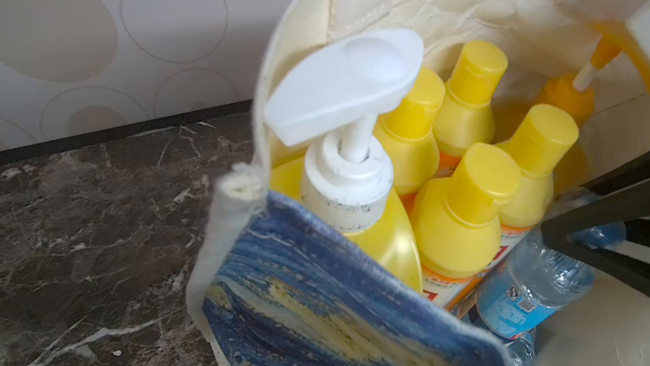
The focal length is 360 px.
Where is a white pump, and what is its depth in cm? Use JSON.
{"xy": [353, 81], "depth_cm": 9.7}
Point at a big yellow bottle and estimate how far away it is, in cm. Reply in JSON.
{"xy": [453, 217], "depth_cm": 17.4}
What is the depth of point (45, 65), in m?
0.355
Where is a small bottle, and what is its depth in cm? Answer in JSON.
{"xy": [403, 130], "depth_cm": 18.6}
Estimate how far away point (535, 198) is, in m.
0.201
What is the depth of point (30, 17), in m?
0.322
